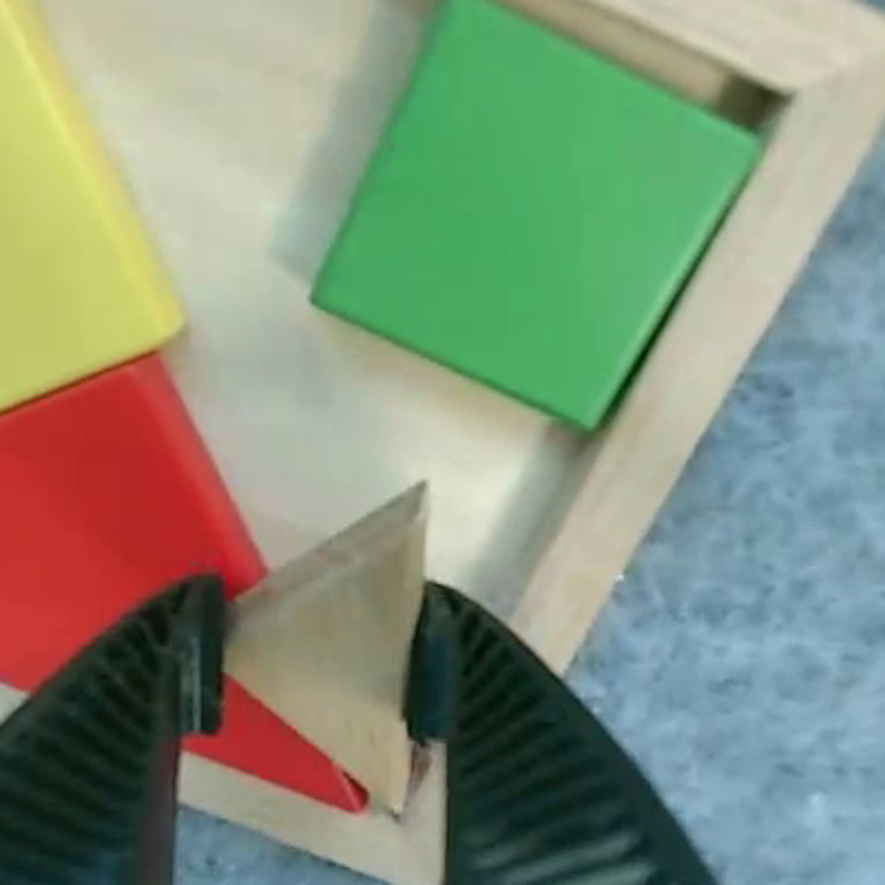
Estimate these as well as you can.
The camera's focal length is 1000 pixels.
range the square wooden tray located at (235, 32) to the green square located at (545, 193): 3.8 centimeters
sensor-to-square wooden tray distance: 10.7 centimeters
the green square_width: 3.4 centimeters
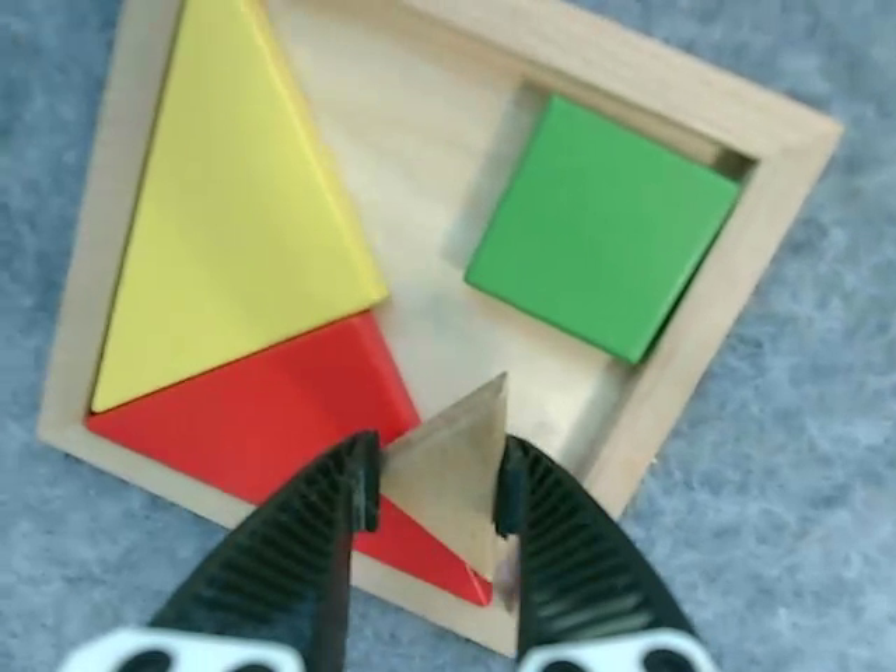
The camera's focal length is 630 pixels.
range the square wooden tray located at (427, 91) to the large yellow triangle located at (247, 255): 4.5 centimeters
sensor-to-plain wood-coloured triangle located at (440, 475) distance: 11.6 centimeters
